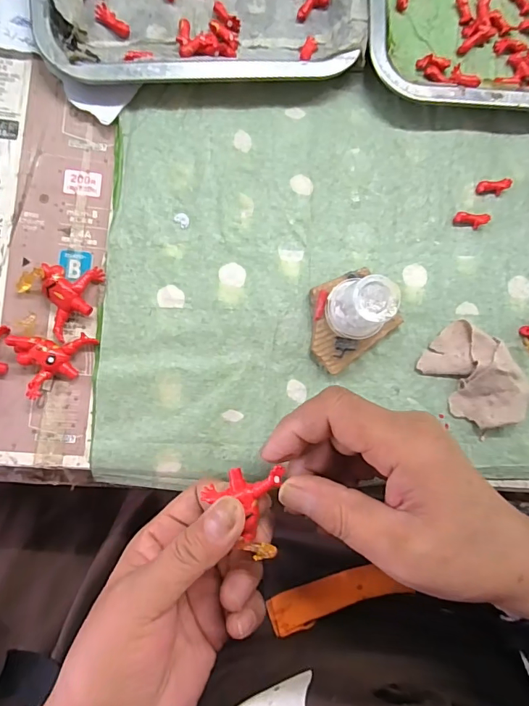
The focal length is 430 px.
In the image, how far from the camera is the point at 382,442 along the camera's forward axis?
0.644 ft

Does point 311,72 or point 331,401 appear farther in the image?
point 311,72

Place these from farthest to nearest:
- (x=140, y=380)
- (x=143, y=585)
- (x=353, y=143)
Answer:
(x=353, y=143), (x=140, y=380), (x=143, y=585)

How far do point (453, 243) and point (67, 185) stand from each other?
264mm

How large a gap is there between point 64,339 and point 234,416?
0.387 ft

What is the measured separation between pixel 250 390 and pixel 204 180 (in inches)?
5.63

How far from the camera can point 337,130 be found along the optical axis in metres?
0.30

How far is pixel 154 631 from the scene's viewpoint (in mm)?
202

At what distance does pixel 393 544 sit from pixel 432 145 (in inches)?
10.55

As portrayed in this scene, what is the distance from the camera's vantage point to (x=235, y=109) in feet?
0.97

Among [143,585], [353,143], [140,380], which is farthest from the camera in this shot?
[353,143]

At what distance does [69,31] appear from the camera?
276mm

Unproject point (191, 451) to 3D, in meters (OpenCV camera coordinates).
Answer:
(-0.046, 0.063, 0.277)

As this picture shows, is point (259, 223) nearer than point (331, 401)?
No

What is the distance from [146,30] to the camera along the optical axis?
0.29 meters

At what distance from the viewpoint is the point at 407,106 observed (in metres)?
0.31

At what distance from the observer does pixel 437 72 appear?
0.31 metres

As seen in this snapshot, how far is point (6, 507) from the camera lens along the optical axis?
0.41m

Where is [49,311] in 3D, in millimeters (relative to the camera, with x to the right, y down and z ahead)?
(-136, -26, 274)

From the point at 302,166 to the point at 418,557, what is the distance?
247 mm

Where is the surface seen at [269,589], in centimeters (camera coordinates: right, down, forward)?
(0.3, 16.7, 30.7)

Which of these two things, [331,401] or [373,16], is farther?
[373,16]

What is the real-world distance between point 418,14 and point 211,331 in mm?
274
